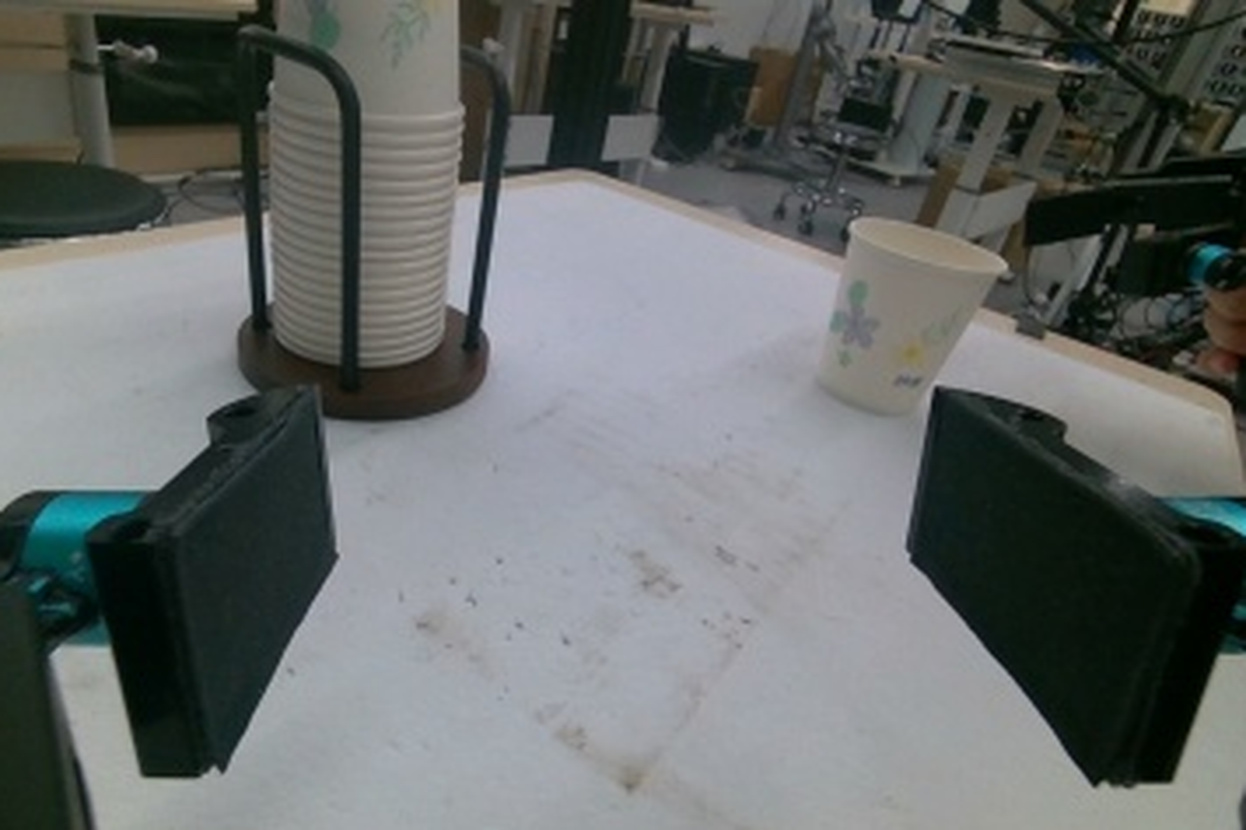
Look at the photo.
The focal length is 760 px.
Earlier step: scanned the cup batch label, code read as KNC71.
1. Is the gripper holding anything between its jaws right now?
No, the jaws are empty.
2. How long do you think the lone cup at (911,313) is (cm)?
roughly 9.8 cm
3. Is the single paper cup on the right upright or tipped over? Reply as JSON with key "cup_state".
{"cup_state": "upright"}
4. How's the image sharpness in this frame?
It's a bit soft and grainy overall, though the main objects are still easy to make out.
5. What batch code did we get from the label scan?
The batch code from the label scan was KNC71.
